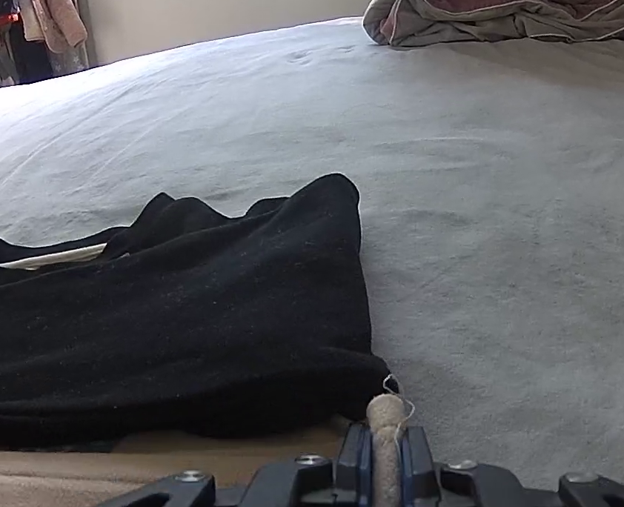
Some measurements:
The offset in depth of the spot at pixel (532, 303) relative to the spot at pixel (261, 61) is -26.2 in.
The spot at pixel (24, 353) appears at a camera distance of 9.3 in.
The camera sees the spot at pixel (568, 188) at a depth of 11.7 in.
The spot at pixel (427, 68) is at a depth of 24.8 in.
